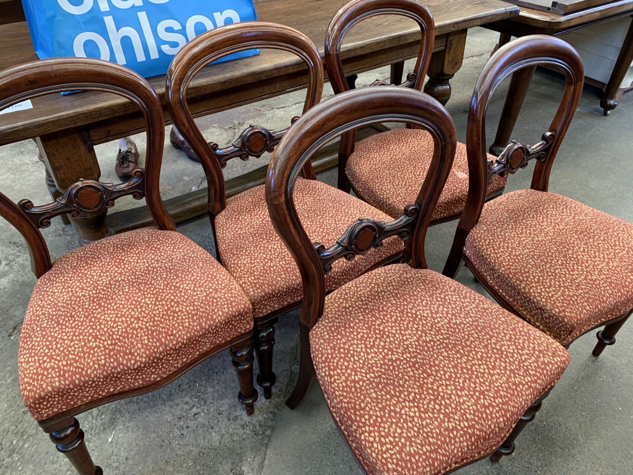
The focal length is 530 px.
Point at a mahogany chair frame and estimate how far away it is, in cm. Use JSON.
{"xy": [361, 231], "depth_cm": 101.7}
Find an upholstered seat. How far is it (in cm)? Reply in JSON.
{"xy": [124, 319], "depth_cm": 108.1}
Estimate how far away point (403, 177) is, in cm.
149.8
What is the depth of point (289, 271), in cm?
121.9
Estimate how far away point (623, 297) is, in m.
1.167
